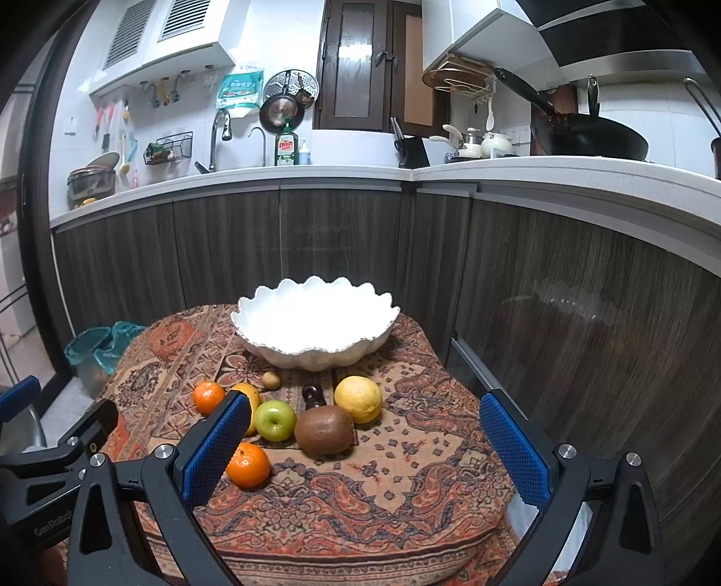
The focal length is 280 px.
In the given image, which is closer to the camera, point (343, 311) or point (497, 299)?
point (497, 299)

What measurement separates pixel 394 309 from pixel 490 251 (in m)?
0.21

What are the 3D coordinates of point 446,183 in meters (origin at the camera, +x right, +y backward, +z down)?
(0.205, -0.627, -0.318)

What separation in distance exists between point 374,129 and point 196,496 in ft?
5.11

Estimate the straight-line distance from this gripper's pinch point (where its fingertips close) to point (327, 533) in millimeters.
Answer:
171

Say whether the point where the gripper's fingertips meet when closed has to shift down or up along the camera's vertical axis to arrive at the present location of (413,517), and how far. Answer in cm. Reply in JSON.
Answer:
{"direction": "down", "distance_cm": 15.3}

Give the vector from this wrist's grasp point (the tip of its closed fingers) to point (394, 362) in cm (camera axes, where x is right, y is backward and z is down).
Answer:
(4.7, -30.9, 4.7)

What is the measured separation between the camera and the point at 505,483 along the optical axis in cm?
22.1

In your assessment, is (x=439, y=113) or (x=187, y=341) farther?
(x=439, y=113)

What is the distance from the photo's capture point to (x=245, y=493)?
0.21 meters

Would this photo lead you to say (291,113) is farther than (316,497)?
Yes

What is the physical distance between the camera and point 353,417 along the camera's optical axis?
0.977ft

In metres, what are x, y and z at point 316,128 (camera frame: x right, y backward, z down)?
(-0.251, -1.203, -0.940)

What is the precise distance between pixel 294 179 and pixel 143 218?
59.3cm

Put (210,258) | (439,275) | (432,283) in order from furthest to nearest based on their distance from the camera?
(210,258) > (432,283) > (439,275)

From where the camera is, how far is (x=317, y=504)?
21.3cm

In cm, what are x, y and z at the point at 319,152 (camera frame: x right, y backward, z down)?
(-22.6, -122.0, -78.9)

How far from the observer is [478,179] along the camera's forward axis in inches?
17.84

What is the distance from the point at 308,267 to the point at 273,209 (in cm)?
23.1

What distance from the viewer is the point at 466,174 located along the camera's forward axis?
0.49m

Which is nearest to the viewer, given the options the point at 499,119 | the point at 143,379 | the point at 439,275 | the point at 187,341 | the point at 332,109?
the point at 143,379

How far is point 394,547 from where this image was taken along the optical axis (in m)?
0.17

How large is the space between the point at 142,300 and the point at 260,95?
1.12m

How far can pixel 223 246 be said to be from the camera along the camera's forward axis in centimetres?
84.4

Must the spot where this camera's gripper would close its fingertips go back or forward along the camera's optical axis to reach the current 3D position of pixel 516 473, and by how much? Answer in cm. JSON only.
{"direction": "back", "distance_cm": 5.9}

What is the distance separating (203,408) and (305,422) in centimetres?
14.6

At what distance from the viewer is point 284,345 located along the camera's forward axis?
0.47 metres
